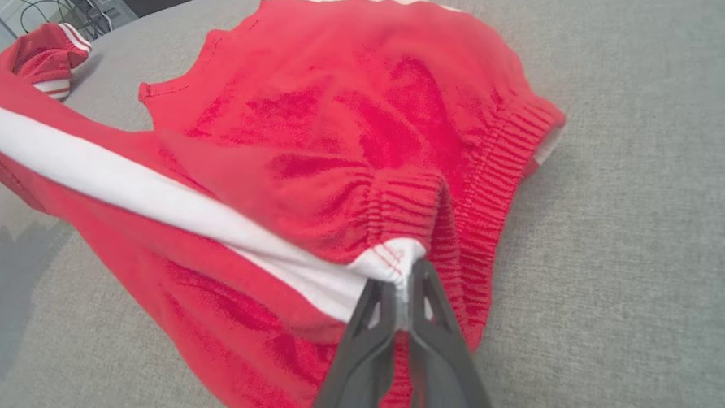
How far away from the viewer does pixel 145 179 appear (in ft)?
0.460

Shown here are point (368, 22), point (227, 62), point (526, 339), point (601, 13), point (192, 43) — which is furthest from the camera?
point (192, 43)

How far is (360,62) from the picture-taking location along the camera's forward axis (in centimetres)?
21.3

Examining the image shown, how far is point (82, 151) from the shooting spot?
0.499 feet

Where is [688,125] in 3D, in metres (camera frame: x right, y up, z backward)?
(0.123, 0.030, -0.142)

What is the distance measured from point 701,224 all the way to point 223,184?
0.156 meters

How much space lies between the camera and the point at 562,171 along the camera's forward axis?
15.3 centimetres

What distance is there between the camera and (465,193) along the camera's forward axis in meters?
0.145

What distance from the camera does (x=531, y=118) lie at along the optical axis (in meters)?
0.141

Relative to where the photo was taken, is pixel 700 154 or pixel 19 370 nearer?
pixel 700 154

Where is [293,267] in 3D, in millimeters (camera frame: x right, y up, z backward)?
(-21, -19, -119)

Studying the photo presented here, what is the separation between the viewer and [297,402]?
0.131 metres

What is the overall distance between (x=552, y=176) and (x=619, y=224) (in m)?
0.032

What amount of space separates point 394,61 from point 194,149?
102 mm

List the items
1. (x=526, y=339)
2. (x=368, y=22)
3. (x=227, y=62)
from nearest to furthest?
(x=526, y=339) → (x=368, y=22) → (x=227, y=62)

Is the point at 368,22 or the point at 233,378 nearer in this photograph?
the point at 233,378

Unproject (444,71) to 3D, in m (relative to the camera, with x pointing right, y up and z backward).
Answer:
(0.034, 0.054, -0.166)

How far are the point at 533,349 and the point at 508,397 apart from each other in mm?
18

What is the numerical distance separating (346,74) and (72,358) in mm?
218

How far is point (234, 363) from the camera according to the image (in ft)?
0.481

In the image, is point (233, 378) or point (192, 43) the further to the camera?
point (192, 43)

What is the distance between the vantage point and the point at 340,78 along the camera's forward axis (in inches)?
8.00

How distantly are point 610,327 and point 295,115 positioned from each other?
17.1 cm
